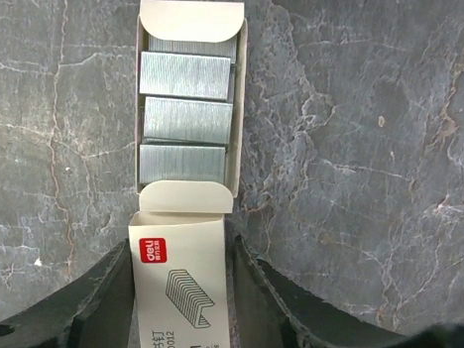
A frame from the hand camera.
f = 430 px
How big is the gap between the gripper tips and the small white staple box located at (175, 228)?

~1.9 cm

